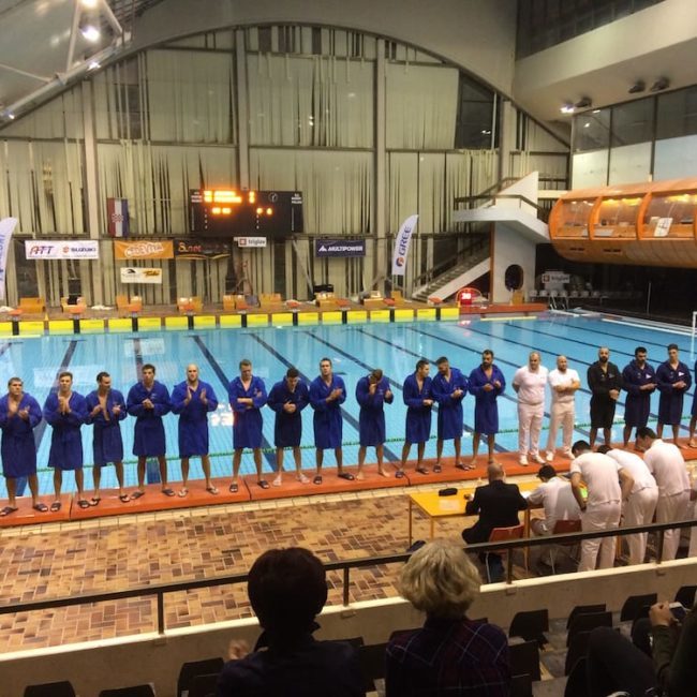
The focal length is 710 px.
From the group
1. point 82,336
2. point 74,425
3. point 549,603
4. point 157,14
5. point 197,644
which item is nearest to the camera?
point 197,644

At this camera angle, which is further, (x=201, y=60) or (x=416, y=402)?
(x=201, y=60)

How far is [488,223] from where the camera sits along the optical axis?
88.3ft

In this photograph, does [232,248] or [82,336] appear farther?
[232,248]

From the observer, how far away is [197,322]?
20.6 metres

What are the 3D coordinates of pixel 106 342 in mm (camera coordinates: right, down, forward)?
(-6060, -148, 17828)

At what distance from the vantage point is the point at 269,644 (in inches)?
71.1

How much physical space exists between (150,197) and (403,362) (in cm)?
1265

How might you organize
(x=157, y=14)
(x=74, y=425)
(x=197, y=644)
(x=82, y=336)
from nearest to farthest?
(x=197, y=644), (x=74, y=425), (x=82, y=336), (x=157, y=14)

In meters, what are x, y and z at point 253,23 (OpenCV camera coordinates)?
(-3.19, -10.94, 23.91)

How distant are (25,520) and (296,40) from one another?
71.1ft

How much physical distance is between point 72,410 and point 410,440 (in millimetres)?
3626

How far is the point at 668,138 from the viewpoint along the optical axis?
21703mm

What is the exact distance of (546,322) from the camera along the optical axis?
21938 mm

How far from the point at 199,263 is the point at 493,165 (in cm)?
1170

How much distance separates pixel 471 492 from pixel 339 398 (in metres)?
1.99

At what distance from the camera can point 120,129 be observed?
23359 millimetres

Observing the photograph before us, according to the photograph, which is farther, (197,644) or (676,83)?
(676,83)

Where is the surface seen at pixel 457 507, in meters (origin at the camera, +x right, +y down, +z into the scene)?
(0.89, 1.30, 5.79)

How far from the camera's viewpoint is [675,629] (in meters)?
2.44

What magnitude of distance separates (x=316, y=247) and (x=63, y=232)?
331 inches

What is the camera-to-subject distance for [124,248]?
23266 millimetres

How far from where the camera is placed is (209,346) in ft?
56.3
